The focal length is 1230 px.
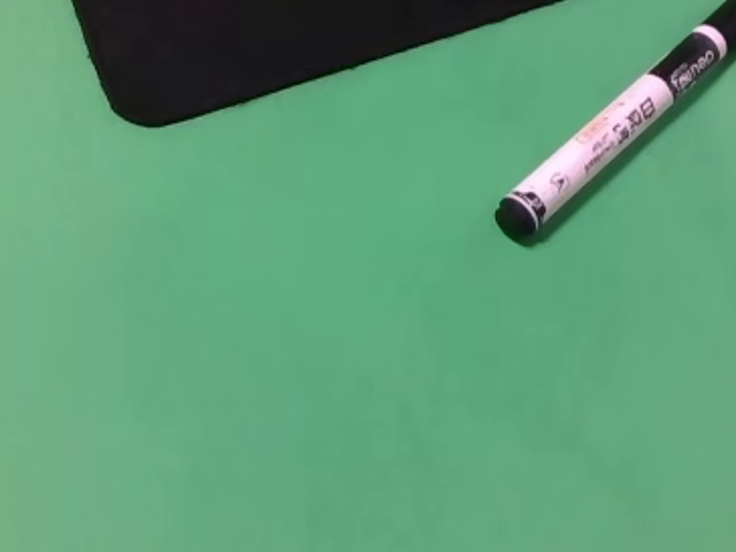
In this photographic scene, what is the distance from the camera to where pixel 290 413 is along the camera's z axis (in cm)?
38.5

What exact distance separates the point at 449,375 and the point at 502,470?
0.035 meters

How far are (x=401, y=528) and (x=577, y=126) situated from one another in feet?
0.534

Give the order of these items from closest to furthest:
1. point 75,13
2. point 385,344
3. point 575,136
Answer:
point 385,344, point 575,136, point 75,13

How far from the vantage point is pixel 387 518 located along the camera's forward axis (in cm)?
36.8

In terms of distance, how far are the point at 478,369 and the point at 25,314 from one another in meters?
0.148

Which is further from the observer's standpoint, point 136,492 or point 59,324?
point 59,324

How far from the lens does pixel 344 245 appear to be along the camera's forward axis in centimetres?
41.6

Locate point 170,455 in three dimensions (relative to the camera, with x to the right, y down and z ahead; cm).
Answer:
(-6.0, 5.5, 37.8)

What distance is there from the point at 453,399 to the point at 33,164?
0.557 feet

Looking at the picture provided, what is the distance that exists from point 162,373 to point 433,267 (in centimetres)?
9.5

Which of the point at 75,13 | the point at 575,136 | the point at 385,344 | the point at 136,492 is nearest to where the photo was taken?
the point at 136,492

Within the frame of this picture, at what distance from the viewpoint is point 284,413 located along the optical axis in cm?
38.5

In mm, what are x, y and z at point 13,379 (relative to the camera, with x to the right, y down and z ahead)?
(-111, 32, 390)

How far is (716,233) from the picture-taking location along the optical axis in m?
0.420

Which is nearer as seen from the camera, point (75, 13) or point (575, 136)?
point (575, 136)

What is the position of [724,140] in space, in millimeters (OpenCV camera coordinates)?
(127, -48, 439)

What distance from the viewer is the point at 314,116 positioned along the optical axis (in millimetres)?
443

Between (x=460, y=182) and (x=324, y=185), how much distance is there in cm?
4.8

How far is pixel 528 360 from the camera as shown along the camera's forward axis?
0.395m

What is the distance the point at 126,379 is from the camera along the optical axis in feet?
1.280

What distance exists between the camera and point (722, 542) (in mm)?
366

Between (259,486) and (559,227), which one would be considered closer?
(259,486)
